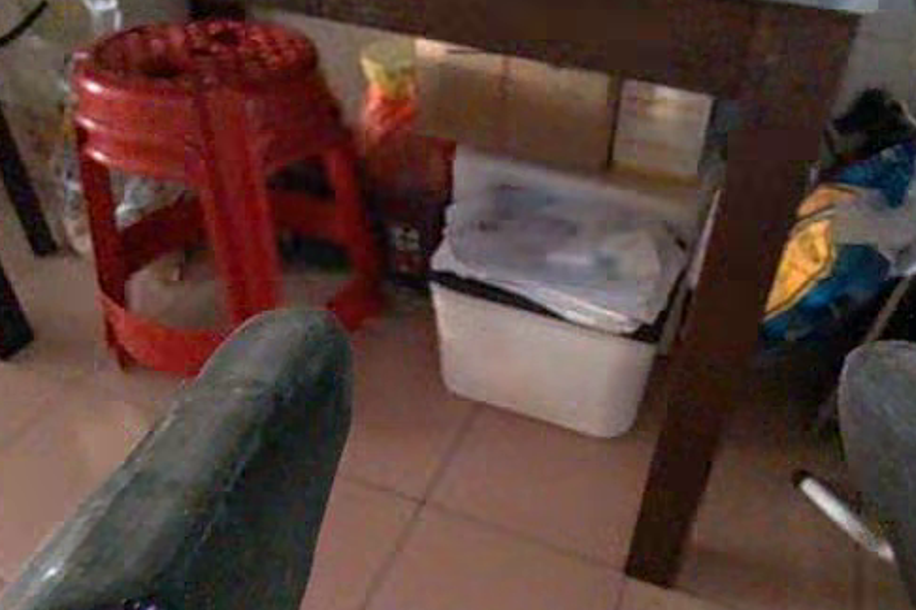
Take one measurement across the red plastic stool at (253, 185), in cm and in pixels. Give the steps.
Real size ≈ 35.0 cm
Opposite edges: (89, 212), (353, 169)
Apparent size = sqrt((353 - 89)^2 + (212 - 169)^2) = 267 px
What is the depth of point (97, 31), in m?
1.305
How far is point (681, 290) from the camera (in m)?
1.068
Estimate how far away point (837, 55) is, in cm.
50.3
